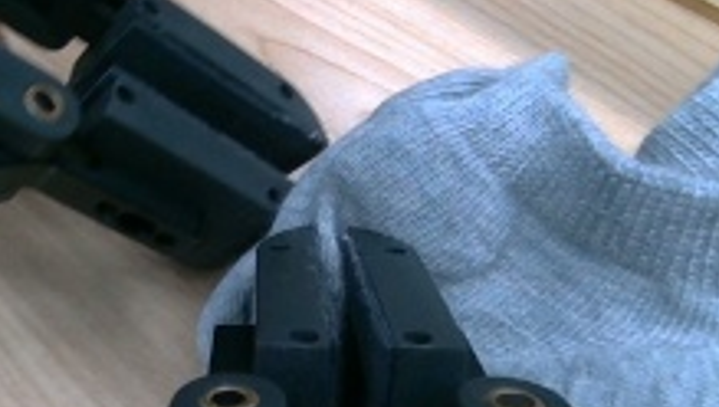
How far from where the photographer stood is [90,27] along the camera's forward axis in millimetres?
112

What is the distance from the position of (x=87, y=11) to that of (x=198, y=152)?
0.101 ft

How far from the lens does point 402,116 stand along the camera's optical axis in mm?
96

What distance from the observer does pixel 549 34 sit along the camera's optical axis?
0.575ft

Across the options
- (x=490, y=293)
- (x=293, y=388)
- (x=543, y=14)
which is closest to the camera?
(x=293, y=388)

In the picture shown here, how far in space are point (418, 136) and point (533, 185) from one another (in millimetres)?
16

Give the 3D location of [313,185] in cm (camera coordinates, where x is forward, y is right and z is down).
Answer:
(10.2, -0.7, -0.2)

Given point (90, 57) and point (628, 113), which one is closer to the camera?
point (90, 57)

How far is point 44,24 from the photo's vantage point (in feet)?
0.37

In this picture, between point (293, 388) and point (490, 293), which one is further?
point (490, 293)

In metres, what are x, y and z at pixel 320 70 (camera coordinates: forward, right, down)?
(0.160, -0.009, -0.029)

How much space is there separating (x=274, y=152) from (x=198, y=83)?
0.02 meters

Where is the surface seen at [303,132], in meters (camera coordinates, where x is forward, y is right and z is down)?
(0.124, -0.010, -0.012)

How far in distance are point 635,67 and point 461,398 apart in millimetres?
126

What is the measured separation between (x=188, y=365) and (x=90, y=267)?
27mm

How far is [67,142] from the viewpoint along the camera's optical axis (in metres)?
0.10

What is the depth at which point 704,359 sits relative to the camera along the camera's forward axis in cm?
8.3

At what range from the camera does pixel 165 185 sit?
10.4 centimetres

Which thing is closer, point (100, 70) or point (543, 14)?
point (100, 70)

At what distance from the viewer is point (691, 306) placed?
87 millimetres

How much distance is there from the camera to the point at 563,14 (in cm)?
18.0

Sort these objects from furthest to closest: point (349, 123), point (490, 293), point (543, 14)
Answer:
point (543, 14) → point (349, 123) → point (490, 293)
